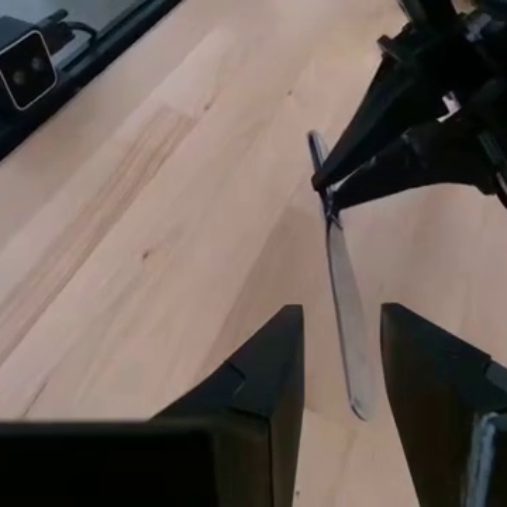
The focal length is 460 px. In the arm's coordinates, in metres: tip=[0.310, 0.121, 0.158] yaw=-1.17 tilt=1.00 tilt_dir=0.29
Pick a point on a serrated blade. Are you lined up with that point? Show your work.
Serrated blade: pixel (345, 289)
Where the gripper would land if lowered vertically: (264, 466)
Offset right in the image ~ 0.048 m
Offset up in the image ~ 0.109 m
Image right, in the arm's axes = (cos(yaw), sin(yaw)) = (cos(-1.17), sin(-1.17)) = (0.390, -0.921)
Image up, in the arm's axes = (-sin(yaw), cos(yaw)) = (0.921, 0.390)
Move = offset right * image right + offset up * image up = 0.048 * (0.390, -0.921) + 0.109 * (0.921, 0.390) = (0.119, -0.002) m
Goal = tip + move = (0.310, 0.121) + (0.119, -0.002) = (0.429, 0.119) m
Distance to move = sqrt(0.119**2 + (-0.002)**2) = 0.119 m
Lined up (within 0.02 m)? 0.119 >= 0.02, so no
